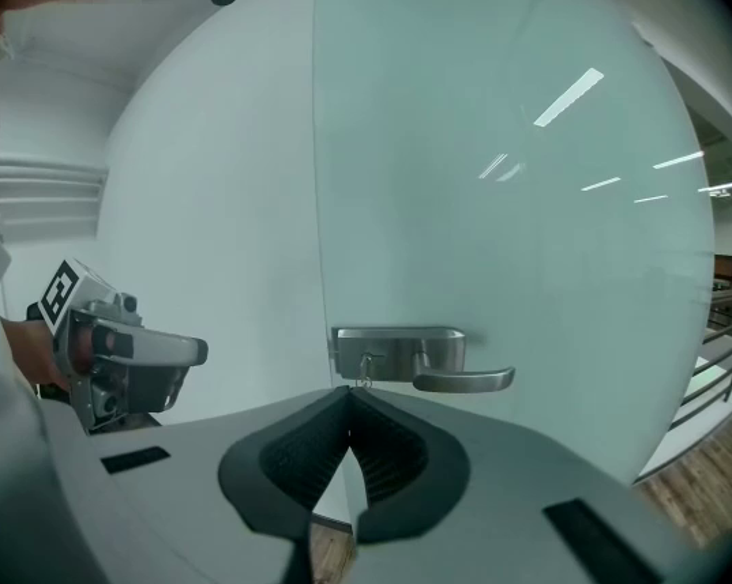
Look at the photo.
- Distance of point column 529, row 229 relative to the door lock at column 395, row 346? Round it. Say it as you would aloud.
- twenty-three centimetres
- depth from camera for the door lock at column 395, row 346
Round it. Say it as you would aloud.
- twenty-six centimetres
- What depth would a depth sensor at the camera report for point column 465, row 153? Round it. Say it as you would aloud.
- twenty-three centimetres
